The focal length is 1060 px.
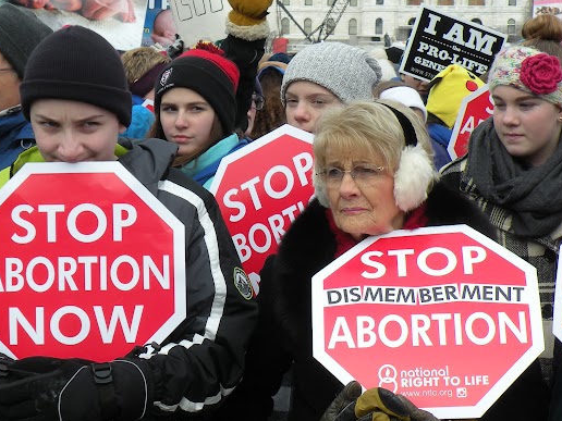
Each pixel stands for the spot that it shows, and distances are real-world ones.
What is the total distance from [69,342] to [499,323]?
3.80 feet

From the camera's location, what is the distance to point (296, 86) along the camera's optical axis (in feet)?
15.0

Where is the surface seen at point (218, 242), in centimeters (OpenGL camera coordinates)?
(-18, -9, -306)

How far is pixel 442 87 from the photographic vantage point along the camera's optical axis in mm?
7311

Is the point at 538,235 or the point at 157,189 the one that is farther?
the point at 538,235

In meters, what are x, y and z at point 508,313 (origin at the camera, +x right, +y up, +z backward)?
(0.59, -0.27, -2.76)

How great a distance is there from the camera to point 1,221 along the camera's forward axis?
2.95m

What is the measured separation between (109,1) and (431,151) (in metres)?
5.97

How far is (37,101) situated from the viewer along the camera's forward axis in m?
3.05

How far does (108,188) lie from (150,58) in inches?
156

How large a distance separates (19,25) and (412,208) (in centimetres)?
167

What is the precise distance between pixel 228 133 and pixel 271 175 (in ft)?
1.65

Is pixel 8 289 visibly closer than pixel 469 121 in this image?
Yes

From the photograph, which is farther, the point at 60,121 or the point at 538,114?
the point at 538,114

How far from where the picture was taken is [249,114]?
5274mm

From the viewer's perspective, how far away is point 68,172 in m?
2.99

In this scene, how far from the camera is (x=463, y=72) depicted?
24.5 ft

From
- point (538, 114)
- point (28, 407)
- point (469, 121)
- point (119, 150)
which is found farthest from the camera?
point (469, 121)

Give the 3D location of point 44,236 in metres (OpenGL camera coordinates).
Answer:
(-0.66, -0.07, -2.96)

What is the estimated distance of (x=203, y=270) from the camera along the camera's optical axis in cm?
300

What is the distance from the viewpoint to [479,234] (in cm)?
286

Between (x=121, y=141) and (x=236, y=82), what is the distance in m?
1.45

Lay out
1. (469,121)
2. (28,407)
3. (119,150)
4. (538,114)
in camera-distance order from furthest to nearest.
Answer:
(469,121), (538,114), (119,150), (28,407)
